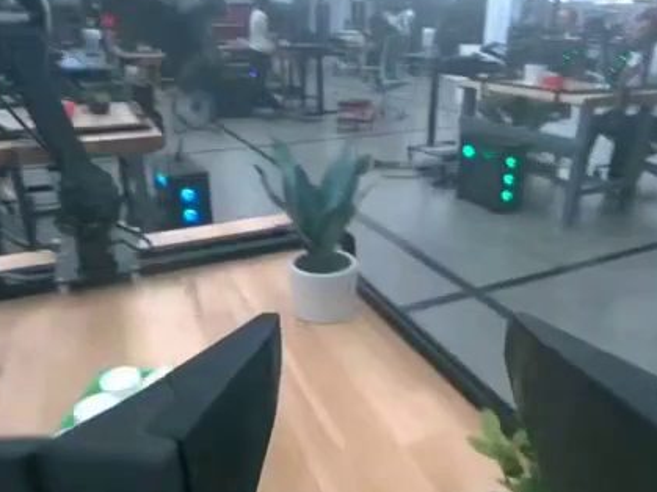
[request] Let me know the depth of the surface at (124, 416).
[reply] 2.5 inches
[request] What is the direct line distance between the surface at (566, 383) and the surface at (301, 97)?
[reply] 214.1 inches
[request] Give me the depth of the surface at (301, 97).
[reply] 207.9 inches
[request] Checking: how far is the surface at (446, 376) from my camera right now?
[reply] 23.5 inches
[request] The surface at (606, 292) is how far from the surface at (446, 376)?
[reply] 92.8 inches
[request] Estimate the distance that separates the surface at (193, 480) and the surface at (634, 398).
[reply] 2.3 inches
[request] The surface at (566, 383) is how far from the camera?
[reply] 2.9 inches
